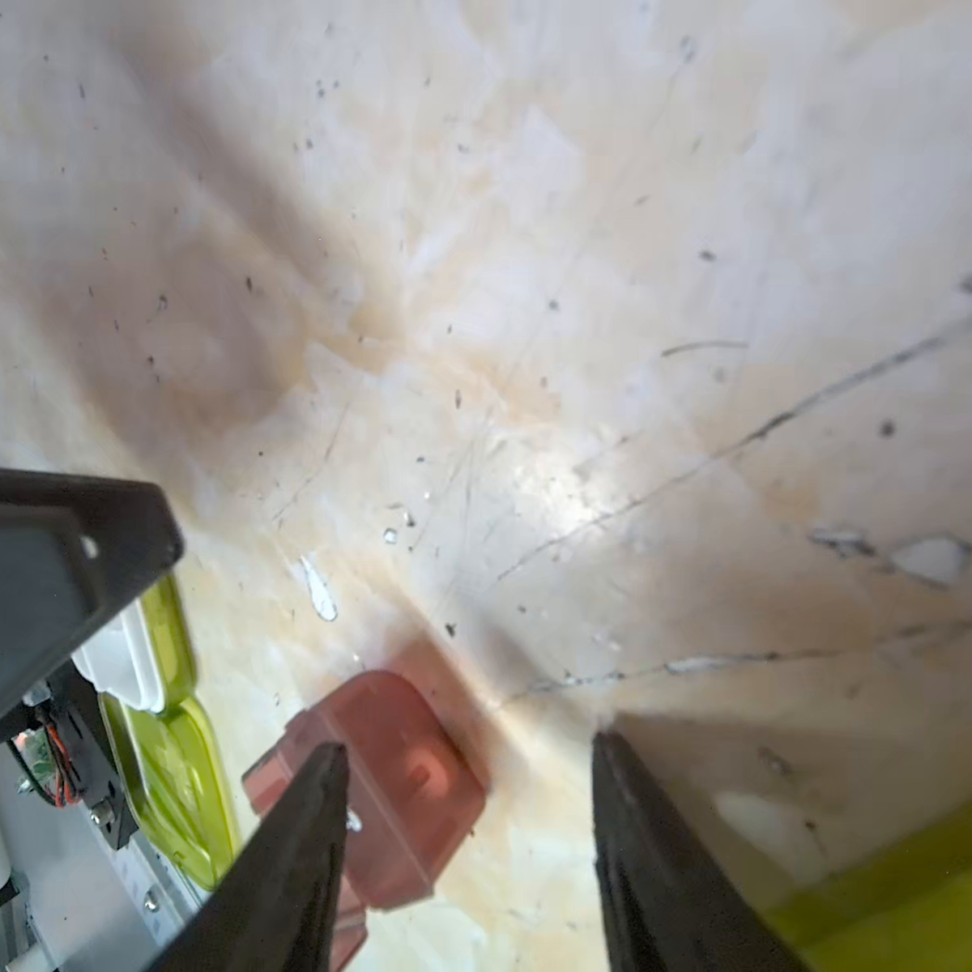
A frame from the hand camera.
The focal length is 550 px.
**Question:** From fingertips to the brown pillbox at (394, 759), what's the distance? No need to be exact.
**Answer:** It's 2cm.

